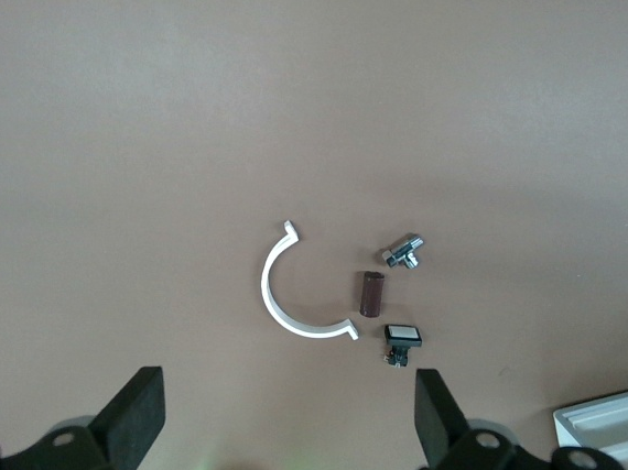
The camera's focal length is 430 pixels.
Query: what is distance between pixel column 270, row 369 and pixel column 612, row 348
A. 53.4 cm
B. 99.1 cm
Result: A
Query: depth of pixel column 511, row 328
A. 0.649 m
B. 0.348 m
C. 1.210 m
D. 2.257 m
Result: A
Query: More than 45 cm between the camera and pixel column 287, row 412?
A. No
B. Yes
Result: B
